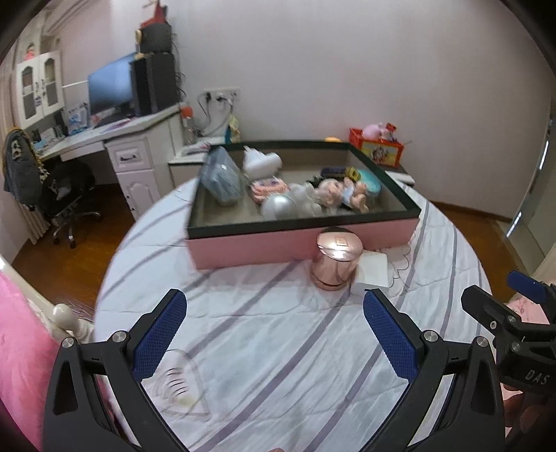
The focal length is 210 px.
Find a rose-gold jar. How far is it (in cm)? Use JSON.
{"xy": [340, 248], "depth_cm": 19.4}
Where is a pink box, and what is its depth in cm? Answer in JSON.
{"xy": [234, 236], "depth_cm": 20.6}
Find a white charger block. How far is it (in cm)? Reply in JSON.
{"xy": [371, 272], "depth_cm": 20.6}
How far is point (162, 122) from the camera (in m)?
0.972
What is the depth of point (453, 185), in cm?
142.2
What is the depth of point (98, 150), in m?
0.860
